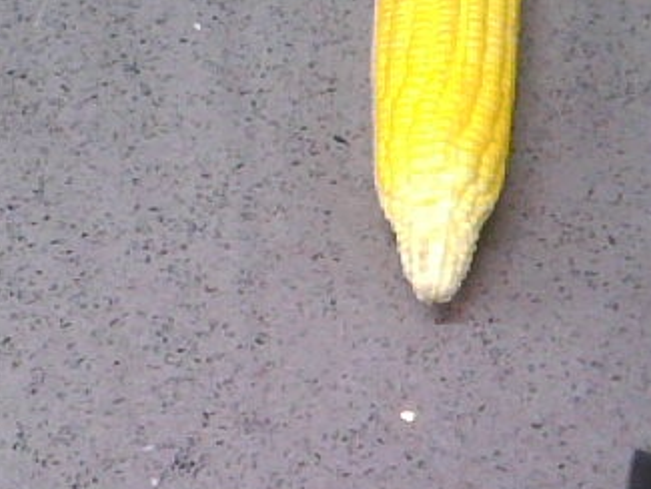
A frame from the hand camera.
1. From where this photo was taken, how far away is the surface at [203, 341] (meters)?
0.303m
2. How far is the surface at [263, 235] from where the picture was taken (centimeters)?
32.9cm
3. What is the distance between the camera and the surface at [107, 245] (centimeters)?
32.5cm
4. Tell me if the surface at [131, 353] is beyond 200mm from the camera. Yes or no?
yes
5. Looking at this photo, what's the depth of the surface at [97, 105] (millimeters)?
362mm
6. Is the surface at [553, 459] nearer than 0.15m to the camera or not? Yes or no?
no
